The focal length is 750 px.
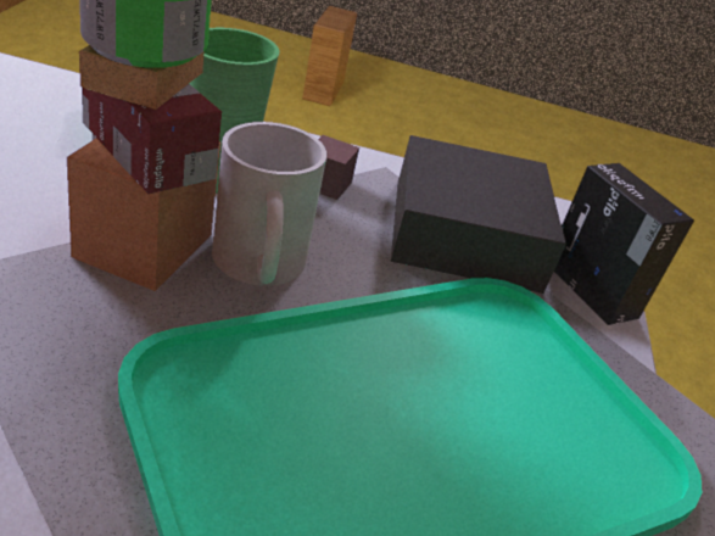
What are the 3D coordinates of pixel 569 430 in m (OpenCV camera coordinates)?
(0.125, 0.096, 0.451)

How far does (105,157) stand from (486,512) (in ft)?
0.982

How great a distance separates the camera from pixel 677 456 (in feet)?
1.458

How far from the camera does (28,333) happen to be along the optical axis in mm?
429

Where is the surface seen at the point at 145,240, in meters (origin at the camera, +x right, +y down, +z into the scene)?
(-0.132, -0.017, 0.458)

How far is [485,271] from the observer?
1.819 feet

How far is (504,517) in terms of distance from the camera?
1.284 feet

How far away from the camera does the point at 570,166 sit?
2813mm

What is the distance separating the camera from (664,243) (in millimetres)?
510

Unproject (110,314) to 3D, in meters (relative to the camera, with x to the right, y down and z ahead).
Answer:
(-0.153, 0.029, 0.455)

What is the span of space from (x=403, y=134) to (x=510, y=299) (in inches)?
89.72

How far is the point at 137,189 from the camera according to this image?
0.439m

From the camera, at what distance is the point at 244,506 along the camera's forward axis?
1.195 ft

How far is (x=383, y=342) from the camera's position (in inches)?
18.89

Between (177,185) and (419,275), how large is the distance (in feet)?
0.645

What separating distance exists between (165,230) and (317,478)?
7.11 inches
